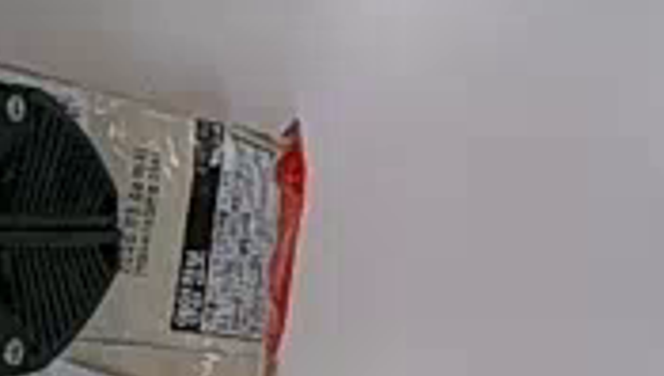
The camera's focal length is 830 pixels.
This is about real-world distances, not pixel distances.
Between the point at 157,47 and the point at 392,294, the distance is 130 mm.
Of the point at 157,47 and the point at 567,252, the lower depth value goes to the point at 157,47.
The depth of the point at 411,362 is 329 mm.
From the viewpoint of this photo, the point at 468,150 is 355 mm away.
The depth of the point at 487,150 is 361 mm.
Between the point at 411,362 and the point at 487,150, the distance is 100 mm.
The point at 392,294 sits 327 mm from the camera.
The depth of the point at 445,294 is 342 mm.
